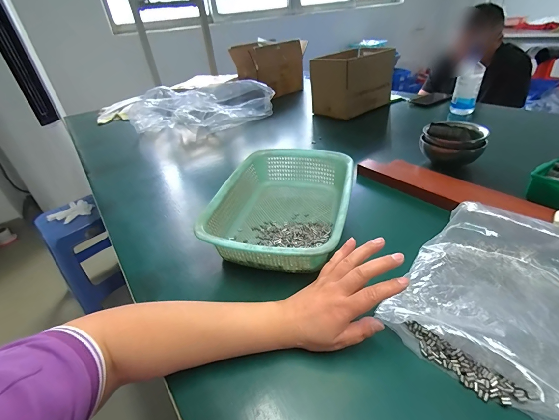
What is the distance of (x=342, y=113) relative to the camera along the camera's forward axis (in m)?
1.02

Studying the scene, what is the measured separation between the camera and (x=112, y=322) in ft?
0.94

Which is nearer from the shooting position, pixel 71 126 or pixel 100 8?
pixel 71 126

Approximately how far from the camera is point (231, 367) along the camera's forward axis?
315 mm

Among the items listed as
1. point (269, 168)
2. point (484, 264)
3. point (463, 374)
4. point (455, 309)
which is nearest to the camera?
point (463, 374)

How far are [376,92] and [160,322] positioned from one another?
1017 millimetres

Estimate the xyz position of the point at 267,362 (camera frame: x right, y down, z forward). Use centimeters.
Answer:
(-1.3, 16.8, 31.5)

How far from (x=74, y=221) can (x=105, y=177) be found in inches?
23.18

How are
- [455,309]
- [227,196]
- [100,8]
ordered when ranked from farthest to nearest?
[100,8], [227,196], [455,309]

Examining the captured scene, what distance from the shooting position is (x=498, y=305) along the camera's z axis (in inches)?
13.17

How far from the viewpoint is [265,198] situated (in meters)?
0.61

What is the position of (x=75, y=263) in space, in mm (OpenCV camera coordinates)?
(-1095, 286, 1531)

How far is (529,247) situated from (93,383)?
53.4cm

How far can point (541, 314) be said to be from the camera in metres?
0.32

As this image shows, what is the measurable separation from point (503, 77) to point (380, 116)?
759mm

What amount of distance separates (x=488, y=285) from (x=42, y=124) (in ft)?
7.82

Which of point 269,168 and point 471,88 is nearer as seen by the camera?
point 269,168

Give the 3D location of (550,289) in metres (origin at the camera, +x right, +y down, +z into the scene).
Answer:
(0.335, 0.098, 0.354)

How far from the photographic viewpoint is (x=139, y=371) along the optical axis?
0.29m

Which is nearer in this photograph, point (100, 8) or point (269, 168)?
point (269, 168)

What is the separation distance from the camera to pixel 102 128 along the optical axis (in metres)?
1.27

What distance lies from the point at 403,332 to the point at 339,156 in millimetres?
342

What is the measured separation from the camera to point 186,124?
102.5cm
